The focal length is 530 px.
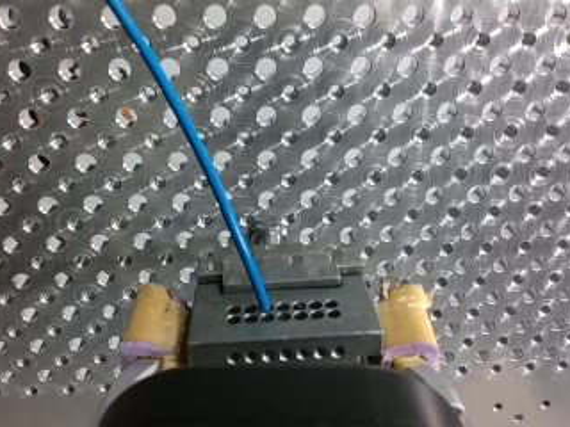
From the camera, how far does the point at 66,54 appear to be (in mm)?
216

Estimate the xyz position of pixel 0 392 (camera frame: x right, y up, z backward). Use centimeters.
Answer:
(-15.3, -9.7, -28.5)

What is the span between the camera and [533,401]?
32.4cm

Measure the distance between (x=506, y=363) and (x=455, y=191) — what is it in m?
0.12

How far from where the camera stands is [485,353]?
0.30 meters

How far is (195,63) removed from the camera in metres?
0.22

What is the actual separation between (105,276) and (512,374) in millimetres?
234

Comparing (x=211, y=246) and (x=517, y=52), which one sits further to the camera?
(x=211, y=246)

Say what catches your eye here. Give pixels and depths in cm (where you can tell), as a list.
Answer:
- perforated metal desk (519, 134): 24.8 cm
- dark connector (282, 324)

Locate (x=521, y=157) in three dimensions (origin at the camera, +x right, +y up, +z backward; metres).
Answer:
(0.110, 0.026, -0.253)

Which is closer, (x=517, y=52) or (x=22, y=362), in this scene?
(x=517, y=52)

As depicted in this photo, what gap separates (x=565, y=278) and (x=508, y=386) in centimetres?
7.7

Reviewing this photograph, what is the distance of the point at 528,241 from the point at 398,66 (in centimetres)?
11.5

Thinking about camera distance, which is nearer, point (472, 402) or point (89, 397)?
point (89, 397)

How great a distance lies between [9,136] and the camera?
0.748 feet

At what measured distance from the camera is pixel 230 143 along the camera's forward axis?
0.24m

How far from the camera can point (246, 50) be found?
0.22 meters

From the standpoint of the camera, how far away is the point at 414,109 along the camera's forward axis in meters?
0.24
